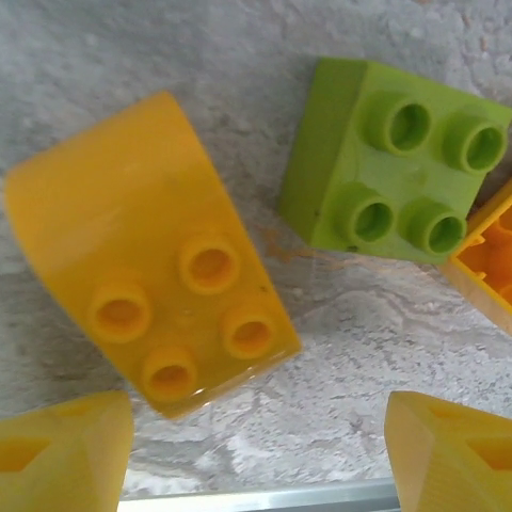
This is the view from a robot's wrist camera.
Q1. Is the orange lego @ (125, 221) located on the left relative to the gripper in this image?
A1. yes

